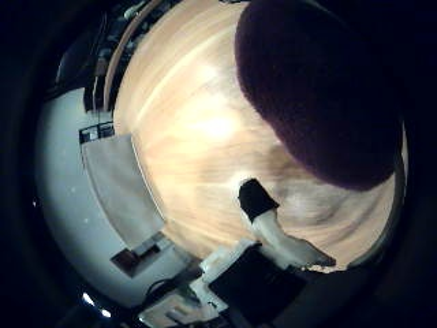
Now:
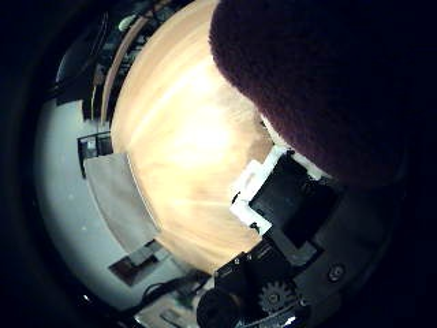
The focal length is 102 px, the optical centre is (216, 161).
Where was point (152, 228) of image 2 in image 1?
[157, 219]
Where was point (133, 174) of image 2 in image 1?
[137, 158]
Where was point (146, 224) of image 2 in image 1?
[151, 215]
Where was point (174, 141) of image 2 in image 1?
[193, 106]
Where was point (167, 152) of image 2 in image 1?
[182, 122]
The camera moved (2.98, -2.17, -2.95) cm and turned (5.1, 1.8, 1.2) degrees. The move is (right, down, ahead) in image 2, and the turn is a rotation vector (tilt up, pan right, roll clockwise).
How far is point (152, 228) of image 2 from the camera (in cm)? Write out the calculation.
In image 1: (157, 219)
Lens distortion: too large to triangulate
Depth ≈ 27.7 cm
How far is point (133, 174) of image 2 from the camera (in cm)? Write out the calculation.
In image 1: (137, 158)
Lens distortion: too large to triangulate
Depth ≈ 27.8 cm
